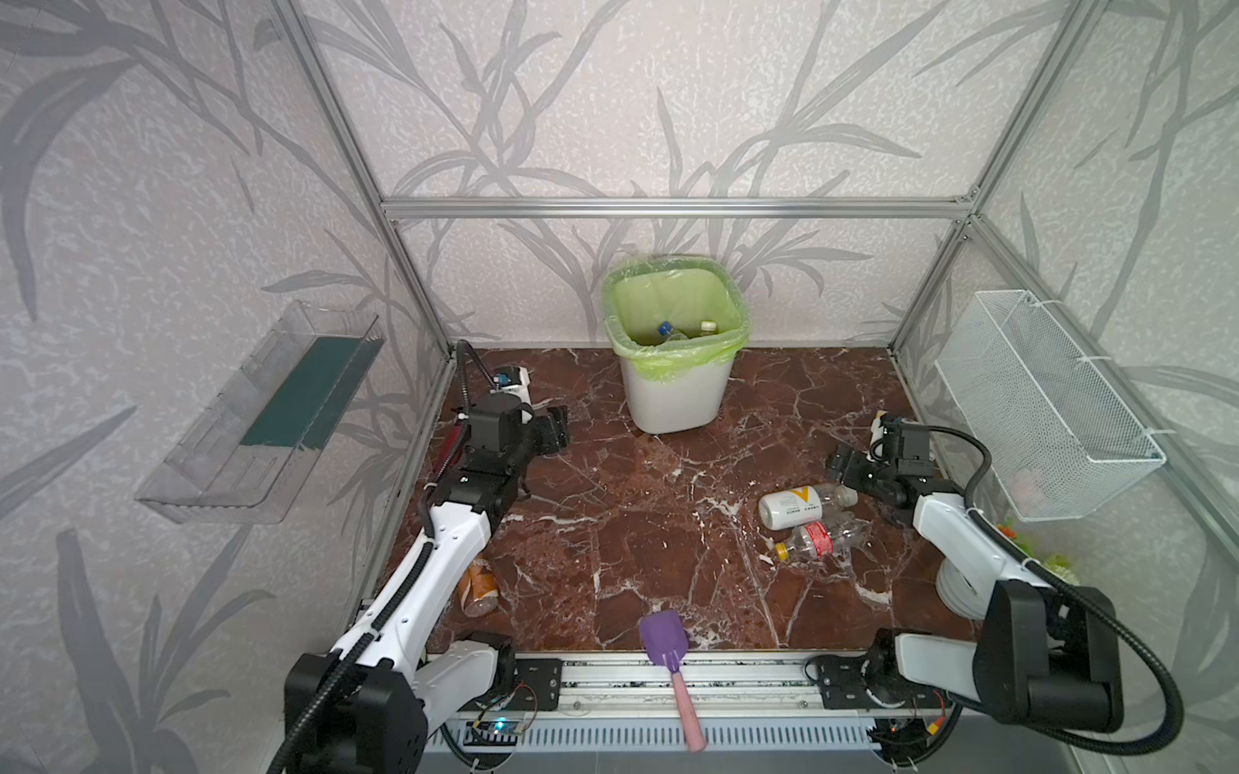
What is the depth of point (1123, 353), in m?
0.69
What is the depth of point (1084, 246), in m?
0.76
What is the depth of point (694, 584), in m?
0.86
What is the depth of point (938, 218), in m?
1.02
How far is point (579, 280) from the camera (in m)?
1.13
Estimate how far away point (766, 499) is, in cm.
90.8
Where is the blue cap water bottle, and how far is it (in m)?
(667, 328), 1.060 m
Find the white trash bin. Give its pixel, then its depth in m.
(690, 400), 1.058 m
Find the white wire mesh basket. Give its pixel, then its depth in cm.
(1074, 457), 61.9 cm
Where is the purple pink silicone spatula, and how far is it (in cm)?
(666, 638), 78.8 cm
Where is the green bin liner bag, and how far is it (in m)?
(670, 318), 1.081 m
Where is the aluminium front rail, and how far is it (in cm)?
(597, 686), 76.5 cm
